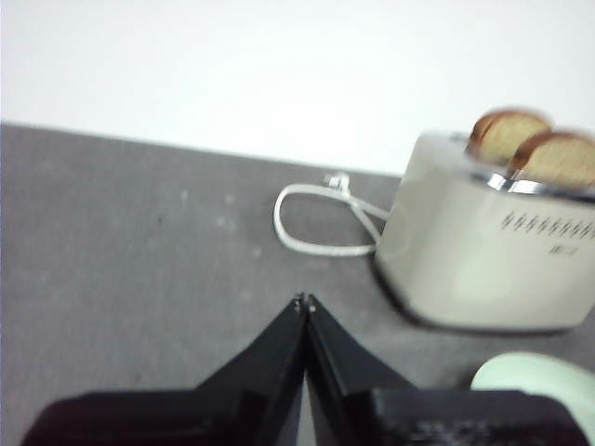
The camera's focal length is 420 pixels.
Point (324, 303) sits 46 cm from the camera.
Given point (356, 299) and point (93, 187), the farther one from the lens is point (93, 187).
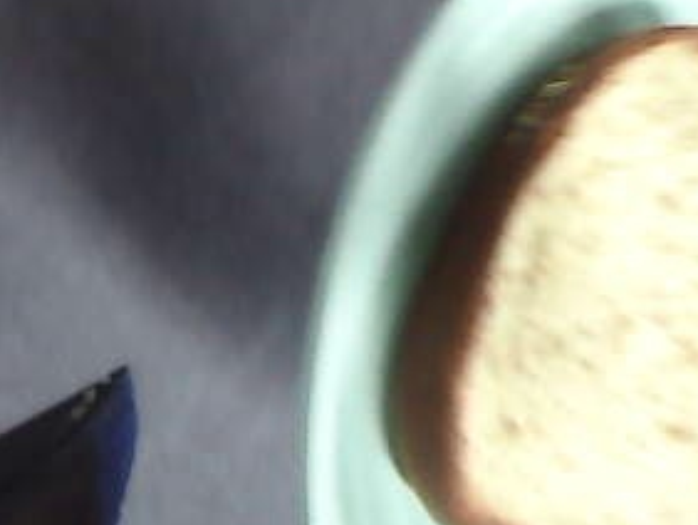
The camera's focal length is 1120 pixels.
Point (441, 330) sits 20 cm from the camera.
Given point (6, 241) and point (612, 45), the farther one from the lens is point (6, 241).
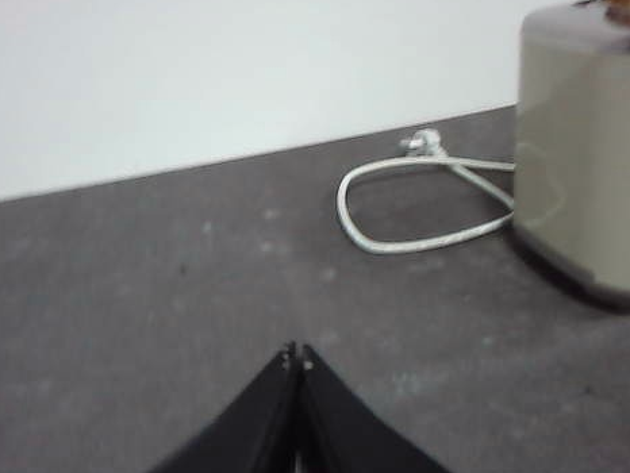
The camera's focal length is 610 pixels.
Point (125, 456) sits 34 cm from the camera.
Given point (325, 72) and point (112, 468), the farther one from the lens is point (325, 72).
